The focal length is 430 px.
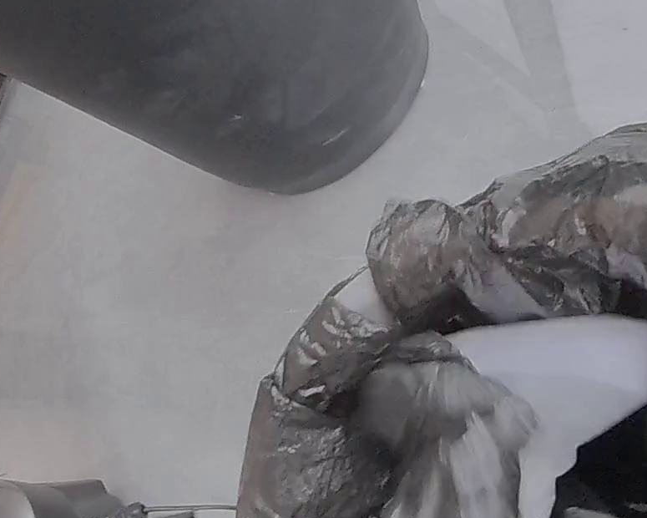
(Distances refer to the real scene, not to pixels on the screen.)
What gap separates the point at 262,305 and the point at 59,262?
2.368 feet

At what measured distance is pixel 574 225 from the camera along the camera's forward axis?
0.102 meters

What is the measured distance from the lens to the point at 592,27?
35.5cm

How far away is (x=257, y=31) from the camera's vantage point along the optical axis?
0.299 metres

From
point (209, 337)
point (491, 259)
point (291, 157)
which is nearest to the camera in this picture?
point (491, 259)

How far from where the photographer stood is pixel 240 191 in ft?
1.952

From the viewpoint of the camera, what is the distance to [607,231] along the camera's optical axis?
9.5 cm

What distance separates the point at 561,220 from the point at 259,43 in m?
0.276

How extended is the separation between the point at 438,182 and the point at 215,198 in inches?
13.51

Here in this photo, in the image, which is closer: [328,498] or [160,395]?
[328,498]

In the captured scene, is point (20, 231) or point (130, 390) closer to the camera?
point (130, 390)

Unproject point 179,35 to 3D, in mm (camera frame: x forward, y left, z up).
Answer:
(282, 102, 155)

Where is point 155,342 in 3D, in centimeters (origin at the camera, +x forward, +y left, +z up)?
(62.9, 25.5, -12.1)

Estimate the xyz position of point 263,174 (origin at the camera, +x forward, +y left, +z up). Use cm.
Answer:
(45.8, 6.4, 9.0)

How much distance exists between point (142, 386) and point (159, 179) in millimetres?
355

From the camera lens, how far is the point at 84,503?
47.3 centimetres

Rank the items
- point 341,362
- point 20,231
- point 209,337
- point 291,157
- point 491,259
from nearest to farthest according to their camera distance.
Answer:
point 491,259 < point 341,362 < point 291,157 < point 209,337 < point 20,231

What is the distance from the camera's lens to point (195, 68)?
0.309 m

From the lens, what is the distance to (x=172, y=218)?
0.685m

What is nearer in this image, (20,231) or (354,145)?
(354,145)

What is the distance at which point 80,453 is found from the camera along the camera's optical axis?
71.0 cm

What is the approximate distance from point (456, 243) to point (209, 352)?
1.571 feet

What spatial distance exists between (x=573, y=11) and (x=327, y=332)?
442 millimetres
